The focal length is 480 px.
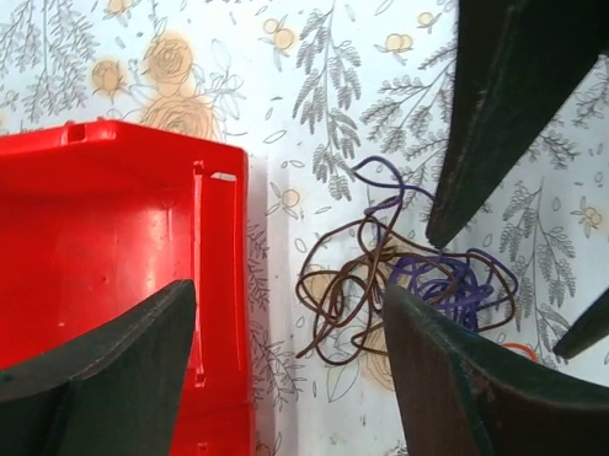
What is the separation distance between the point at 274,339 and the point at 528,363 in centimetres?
17.4

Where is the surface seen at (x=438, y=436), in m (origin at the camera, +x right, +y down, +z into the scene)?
(0.027, 0.041, 0.095)

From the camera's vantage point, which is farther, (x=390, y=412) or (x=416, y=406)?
(x=390, y=412)

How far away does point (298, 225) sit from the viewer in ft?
0.83

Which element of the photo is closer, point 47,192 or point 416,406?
point 416,406

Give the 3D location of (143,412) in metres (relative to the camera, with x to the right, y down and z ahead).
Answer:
(-0.034, 0.039, 0.100)

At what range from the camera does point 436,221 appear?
0.16 meters

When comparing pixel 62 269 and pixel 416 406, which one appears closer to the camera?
pixel 416 406

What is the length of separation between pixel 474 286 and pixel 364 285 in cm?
5.3

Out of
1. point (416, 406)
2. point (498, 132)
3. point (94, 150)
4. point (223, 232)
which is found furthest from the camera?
point (223, 232)

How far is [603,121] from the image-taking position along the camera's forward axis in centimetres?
23.8

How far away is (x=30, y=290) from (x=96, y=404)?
0.753 ft

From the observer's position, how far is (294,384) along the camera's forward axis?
0.802ft

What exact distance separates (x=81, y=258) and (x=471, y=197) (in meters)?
0.21

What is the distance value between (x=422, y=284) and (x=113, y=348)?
17.9 centimetres

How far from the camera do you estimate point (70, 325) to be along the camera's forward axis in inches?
10.35

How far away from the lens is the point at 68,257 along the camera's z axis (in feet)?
0.88

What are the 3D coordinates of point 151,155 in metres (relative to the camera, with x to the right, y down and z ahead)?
(-0.066, -0.031, 0.207)

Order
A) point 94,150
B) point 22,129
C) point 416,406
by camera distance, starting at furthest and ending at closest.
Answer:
point 22,129
point 94,150
point 416,406

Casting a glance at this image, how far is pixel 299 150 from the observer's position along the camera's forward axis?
0.847ft

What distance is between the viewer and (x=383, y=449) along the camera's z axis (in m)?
0.23

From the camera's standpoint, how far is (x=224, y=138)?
265 millimetres

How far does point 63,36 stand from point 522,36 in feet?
0.90
